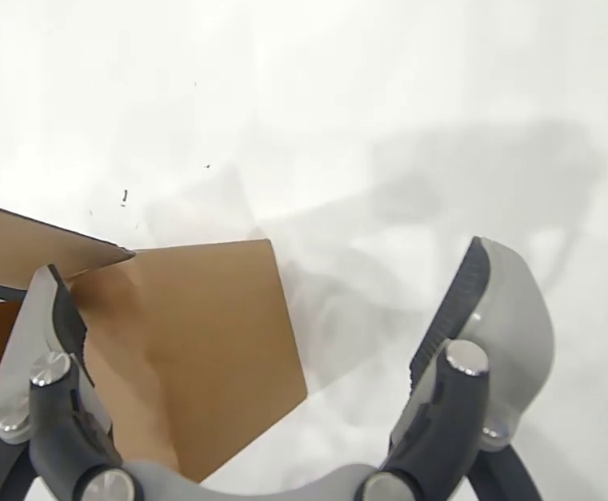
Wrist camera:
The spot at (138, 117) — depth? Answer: 9.1 inches
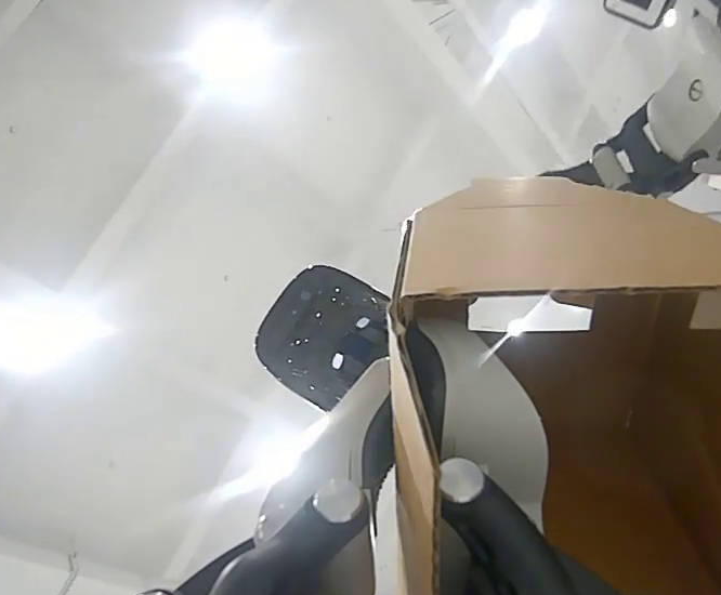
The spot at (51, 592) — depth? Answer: 159.0 inches
